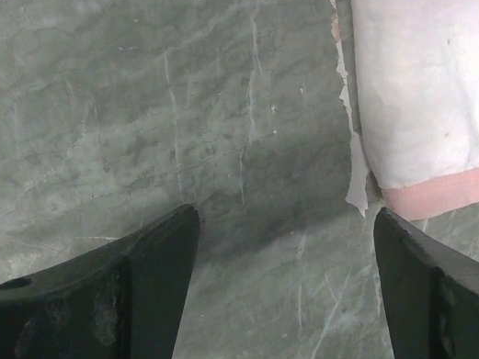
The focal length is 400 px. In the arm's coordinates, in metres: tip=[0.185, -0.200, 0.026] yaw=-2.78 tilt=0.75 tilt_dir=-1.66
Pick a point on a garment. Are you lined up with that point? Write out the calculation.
Garment: pixel (449, 0)
Where the gripper would land if lowered straight down: (269, 198)
Offset right in the picture: about 0.065 m
Offset up in the picture: about 0.079 m
Picture right, in the arm's axes = (cos(yaw), sin(yaw)) = (cos(-2.78), sin(-2.78)) = (-0.935, -0.354)
Picture up, in the arm's axes = (-sin(yaw), cos(yaw)) = (0.354, -0.935)
Move = offset right * picture right + offset up * picture up = 0.065 * (-0.935, -0.354) + 0.079 * (0.354, -0.935) = (-0.033, -0.097) m
Goal = tip + move = (0.185, -0.200) + (-0.033, -0.097) = (0.152, -0.297) m
Distance to move = sqrt((-0.033)^2 + (-0.097)^2) = 0.102 m
Lined up (within 0.02 m)? 0.102 >= 0.02, so no
